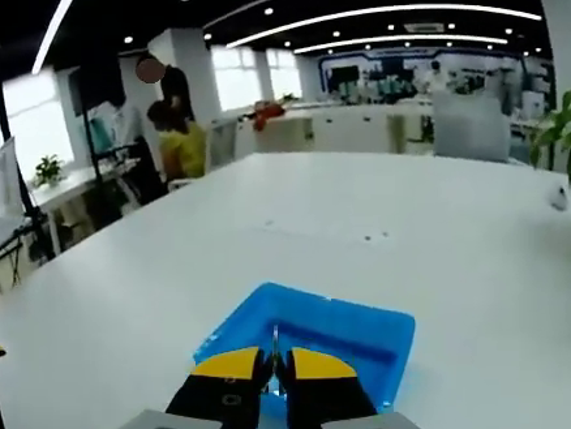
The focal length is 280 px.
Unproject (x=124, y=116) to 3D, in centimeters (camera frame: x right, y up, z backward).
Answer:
(-145.3, 89.5, -208.3)

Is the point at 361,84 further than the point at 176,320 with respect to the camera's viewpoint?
Yes

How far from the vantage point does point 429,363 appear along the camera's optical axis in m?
0.214

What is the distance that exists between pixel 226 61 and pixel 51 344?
5.519 meters

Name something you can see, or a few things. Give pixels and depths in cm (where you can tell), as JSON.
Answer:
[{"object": "tweezers", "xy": [275, 343]}, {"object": "container", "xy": [373, 331], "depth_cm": 23.9}]

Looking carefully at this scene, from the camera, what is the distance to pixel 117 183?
83.58 inches

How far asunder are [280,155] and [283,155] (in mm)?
12

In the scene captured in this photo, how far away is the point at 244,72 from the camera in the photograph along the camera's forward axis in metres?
5.009

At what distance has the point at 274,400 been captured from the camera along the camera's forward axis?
182 millimetres

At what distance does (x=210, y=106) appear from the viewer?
13.189 ft

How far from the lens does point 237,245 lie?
484 millimetres

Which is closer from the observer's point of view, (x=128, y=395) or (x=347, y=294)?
(x=128, y=395)

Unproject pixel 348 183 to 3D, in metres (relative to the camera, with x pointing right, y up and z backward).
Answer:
(0.163, 0.080, -0.693)

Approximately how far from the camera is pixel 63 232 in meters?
1.610

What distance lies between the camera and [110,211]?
2.151m

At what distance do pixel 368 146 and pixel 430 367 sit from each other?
245.0 cm

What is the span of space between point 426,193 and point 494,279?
1.034 ft

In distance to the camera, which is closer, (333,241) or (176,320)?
(176,320)
